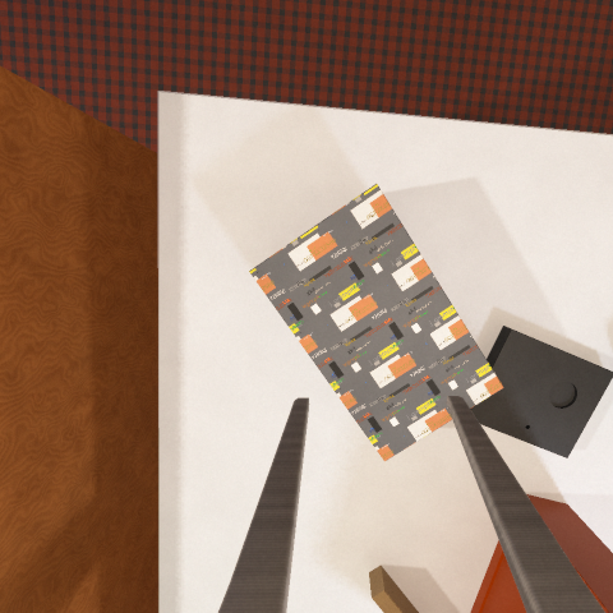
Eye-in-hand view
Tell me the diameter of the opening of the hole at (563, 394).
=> 2.8 cm
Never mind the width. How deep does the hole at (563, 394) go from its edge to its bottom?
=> 0.3 cm
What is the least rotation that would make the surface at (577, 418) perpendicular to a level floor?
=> 90°
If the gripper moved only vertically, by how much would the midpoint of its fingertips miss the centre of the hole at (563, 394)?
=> 22.0 cm
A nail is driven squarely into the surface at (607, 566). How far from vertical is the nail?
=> 90°
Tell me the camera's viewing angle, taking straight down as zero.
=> 10°
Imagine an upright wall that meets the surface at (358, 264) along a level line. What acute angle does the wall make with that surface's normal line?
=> 0°
